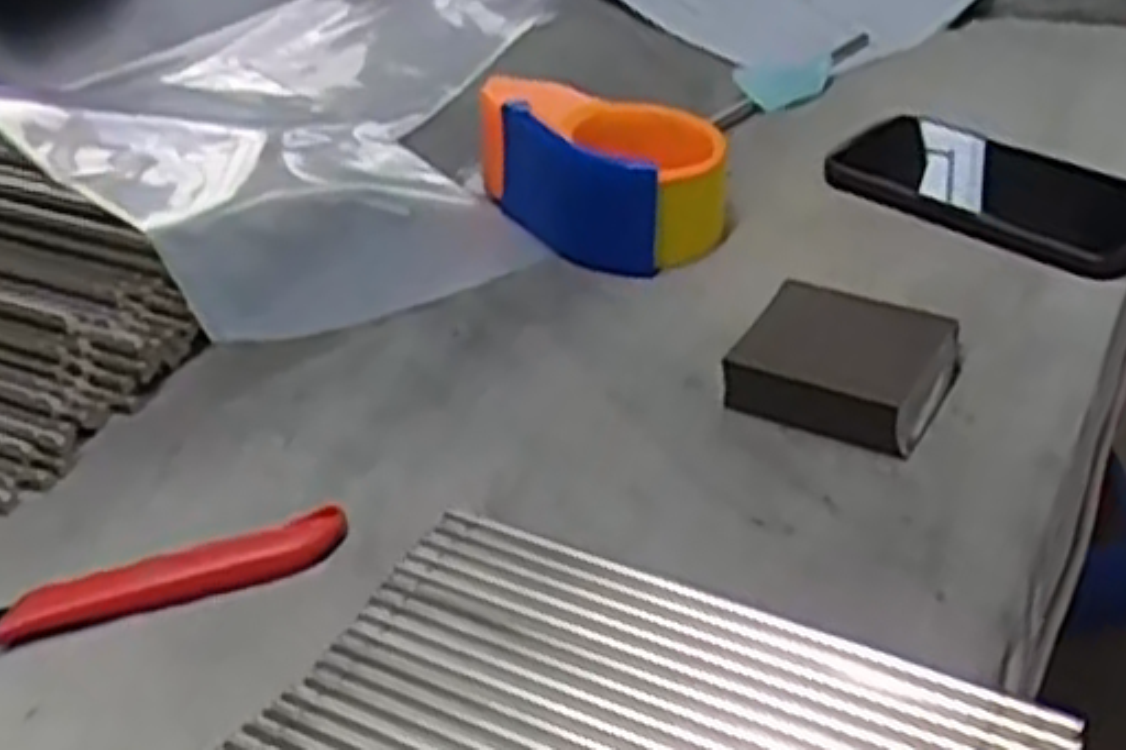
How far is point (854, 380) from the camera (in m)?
0.543
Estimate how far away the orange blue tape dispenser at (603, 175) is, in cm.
67.8
